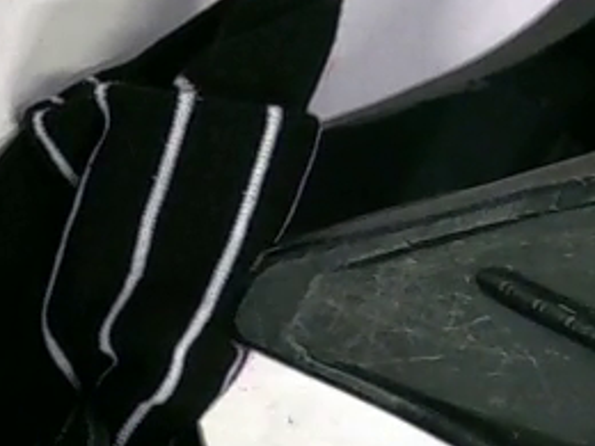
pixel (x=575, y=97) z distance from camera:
18.4 cm
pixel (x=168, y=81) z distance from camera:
13.9 cm
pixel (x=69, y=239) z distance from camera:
12.6 cm
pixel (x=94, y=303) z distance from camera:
12.4 cm
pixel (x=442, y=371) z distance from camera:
13.1 cm
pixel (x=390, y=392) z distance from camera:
13.0 cm
